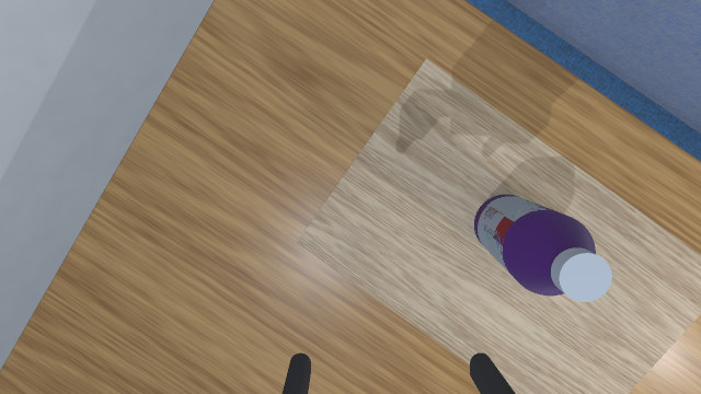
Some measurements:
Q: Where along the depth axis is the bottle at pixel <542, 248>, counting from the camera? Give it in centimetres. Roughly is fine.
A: Maybe 28 cm.
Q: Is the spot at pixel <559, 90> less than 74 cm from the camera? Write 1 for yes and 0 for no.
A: 1
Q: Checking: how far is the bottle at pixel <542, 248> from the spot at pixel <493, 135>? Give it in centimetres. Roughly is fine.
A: Somewhere around 16 cm.
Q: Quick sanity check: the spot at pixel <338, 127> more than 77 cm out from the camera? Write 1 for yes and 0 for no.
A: 0
